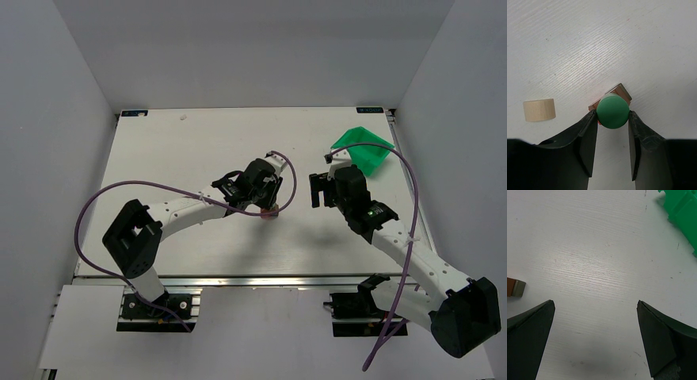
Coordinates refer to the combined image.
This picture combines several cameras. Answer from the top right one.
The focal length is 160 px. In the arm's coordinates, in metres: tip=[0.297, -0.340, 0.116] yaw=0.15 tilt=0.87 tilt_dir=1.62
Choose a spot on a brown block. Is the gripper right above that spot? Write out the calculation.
Brown block: pixel (621, 91)
Going straight down, the gripper lands at: (613, 114)
Gap right in the image ≈ 0.016 m
Gap up in the image ≈ 0.022 m
Image right, in the arm's axes = (cos(yaw), sin(yaw)) = (cos(0.15), sin(0.15)) = (0.989, 0.149)
Image up, in the arm's axes = (-sin(yaw), cos(yaw)) = (-0.149, 0.989)
Move = gap right * image right + gap up * image up = 0.016 * (0.989, 0.149) + 0.022 * (-0.149, 0.989) = (0.013, 0.024) m
Goal = tip + move = (0.297, -0.340) + (0.013, 0.024) = (0.310, -0.316) m
Distance to move = sqrt(0.013^2 + 0.024^2) = 0.027 m
Lined up (within 0.02 m)? 0.027 >= 0.02, so no
